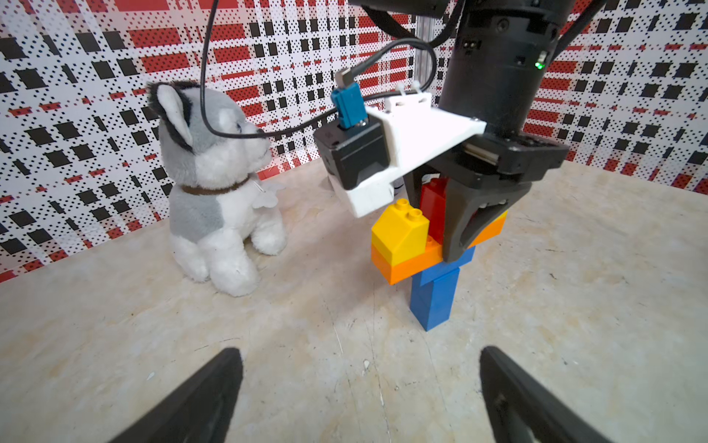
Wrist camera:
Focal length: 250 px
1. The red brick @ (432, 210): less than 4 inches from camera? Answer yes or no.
no
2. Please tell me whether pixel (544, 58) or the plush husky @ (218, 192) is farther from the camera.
the plush husky @ (218, 192)
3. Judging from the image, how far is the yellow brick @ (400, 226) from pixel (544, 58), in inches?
~5 inches
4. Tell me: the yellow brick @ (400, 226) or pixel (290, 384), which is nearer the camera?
the yellow brick @ (400, 226)
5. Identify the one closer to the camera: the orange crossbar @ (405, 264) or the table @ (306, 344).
the orange crossbar
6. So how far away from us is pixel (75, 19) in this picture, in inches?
~14 inches
